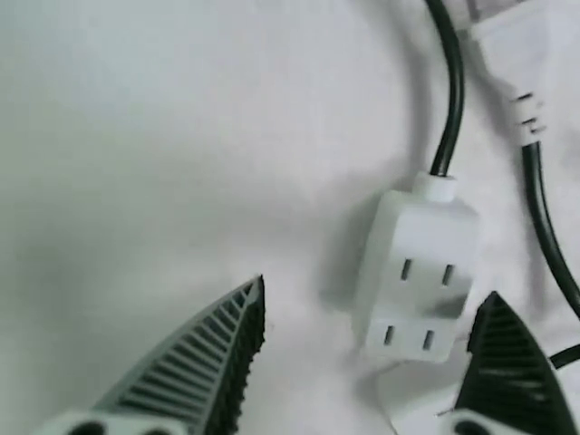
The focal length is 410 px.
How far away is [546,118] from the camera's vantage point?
0.123 metres

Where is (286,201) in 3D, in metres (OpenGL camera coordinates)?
(0.001, 0.004, -0.135)

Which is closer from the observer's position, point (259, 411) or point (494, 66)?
point (494, 66)

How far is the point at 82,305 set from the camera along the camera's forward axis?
0.145 meters

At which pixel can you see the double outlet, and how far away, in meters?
(412, 285), 0.127 meters

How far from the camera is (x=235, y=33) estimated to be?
0.115 m

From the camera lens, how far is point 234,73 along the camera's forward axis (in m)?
0.120

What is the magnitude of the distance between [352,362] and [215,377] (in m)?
0.089

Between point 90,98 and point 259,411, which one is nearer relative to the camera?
point 90,98

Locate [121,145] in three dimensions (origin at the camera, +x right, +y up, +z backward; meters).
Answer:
(-0.049, 0.021, -0.124)

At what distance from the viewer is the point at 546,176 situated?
130 millimetres

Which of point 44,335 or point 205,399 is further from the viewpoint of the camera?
point 44,335

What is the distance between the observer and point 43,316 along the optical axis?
0.147 m

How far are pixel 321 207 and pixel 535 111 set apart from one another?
69mm

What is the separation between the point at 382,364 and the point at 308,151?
0.095 m

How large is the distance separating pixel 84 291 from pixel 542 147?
15.6 centimetres

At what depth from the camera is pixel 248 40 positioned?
11.6cm

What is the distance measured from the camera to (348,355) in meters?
0.164
